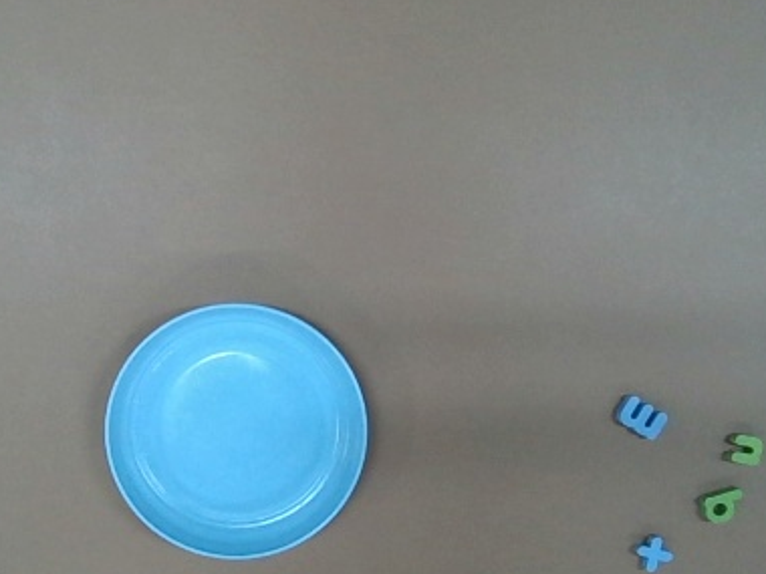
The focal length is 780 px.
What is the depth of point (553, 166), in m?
0.607
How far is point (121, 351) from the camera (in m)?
0.612
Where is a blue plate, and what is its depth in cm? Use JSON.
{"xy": [236, 432], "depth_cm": 61.7}
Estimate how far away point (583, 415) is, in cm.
62.9
